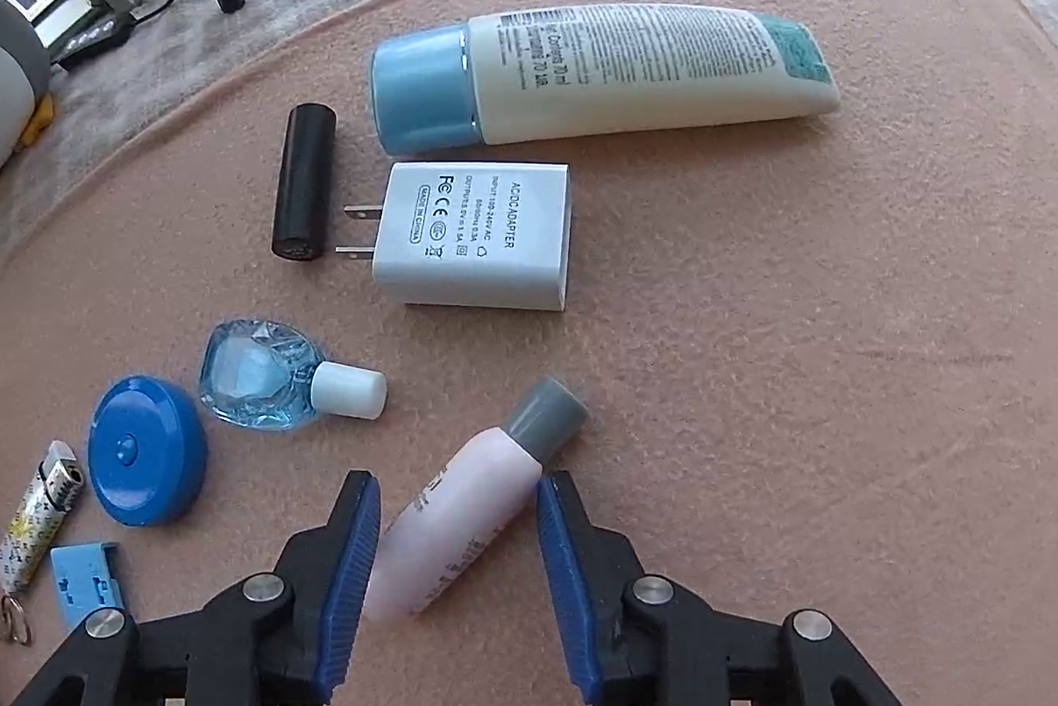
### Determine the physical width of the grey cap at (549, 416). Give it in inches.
0.7

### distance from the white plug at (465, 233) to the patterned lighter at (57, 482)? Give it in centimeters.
17.6

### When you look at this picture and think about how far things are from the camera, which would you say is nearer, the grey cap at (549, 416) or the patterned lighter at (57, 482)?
grey cap

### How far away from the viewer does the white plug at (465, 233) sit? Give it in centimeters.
12.9

